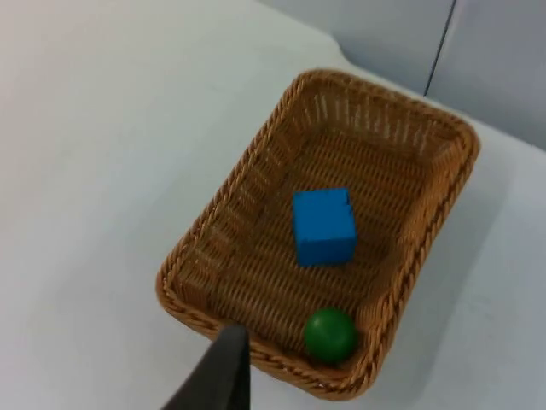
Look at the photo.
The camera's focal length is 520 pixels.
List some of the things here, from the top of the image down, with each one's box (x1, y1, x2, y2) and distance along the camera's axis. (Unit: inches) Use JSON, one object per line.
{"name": "brown wicker basket", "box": [156, 70, 479, 401], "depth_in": 21.3}
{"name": "blue cube", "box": [293, 188, 357, 266], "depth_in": 17.3}
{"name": "green ball", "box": [305, 308, 357, 364], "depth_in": 16.2}

